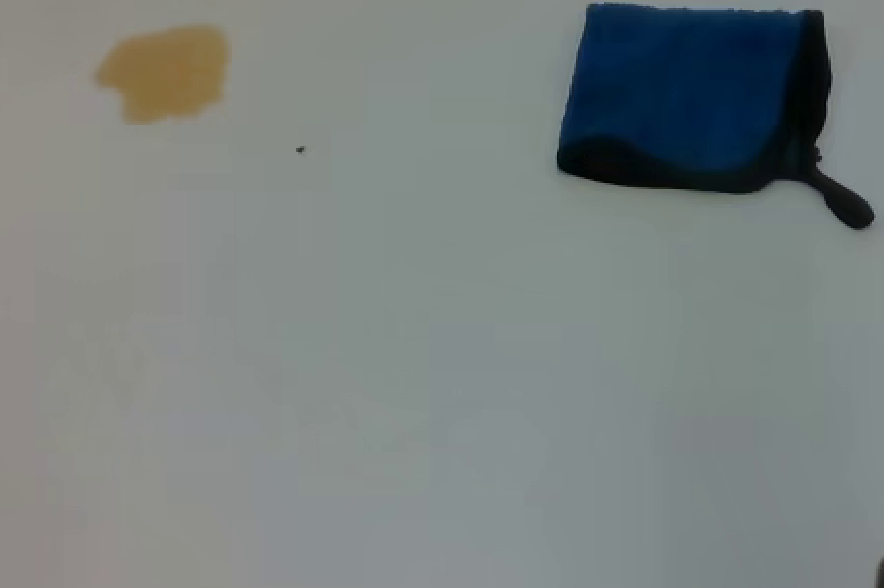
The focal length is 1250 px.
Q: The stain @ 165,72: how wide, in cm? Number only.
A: 6.1
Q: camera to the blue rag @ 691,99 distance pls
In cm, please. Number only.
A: 60.6
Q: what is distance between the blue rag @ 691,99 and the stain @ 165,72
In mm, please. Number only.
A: 260
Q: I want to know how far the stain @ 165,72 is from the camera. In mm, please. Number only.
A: 622
